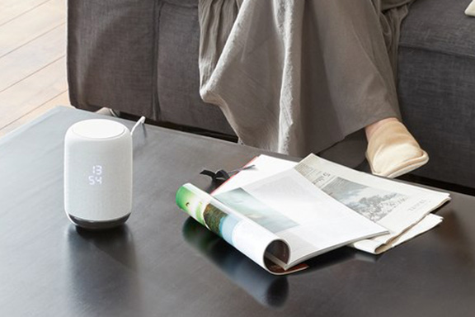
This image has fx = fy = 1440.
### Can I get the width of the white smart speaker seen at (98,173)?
~10.4 cm

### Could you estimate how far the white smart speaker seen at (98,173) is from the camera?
~223.7 cm

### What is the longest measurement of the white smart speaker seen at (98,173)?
~17.0 cm

